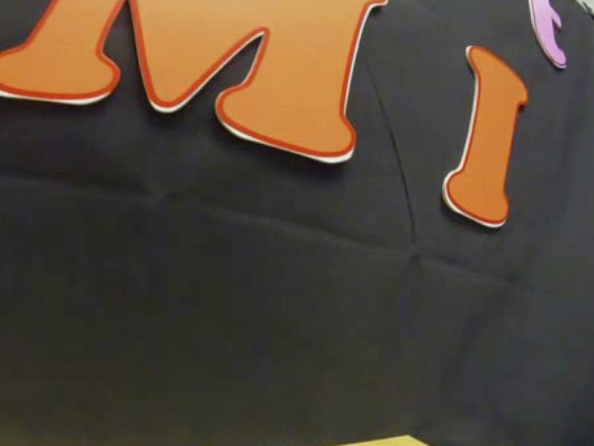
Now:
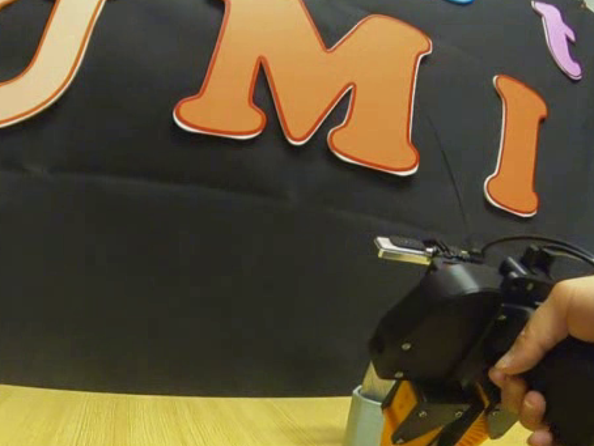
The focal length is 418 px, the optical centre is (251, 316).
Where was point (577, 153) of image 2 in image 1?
[557, 153]
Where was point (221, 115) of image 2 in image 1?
[52, 71]
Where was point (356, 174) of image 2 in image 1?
[259, 159]
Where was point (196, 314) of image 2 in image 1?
[9, 364]
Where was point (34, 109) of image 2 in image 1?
out of view
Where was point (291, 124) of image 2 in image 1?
[158, 83]
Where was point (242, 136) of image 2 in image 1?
[80, 100]
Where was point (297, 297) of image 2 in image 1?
[156, 340]
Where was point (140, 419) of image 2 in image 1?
out of view
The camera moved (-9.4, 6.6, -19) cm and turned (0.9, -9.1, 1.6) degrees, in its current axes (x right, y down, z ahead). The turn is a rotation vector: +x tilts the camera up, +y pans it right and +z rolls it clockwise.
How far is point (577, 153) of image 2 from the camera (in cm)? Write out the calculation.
Same point in image 1: (557, 153)
Lens distortion: too large to triangulate
Depth by eye ≈ 69.4 cm
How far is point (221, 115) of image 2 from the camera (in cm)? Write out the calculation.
Same point in image 1: (52, 71)
Lens distortion: too large to triangulate
Depth by eye ≈ 49.8 cm
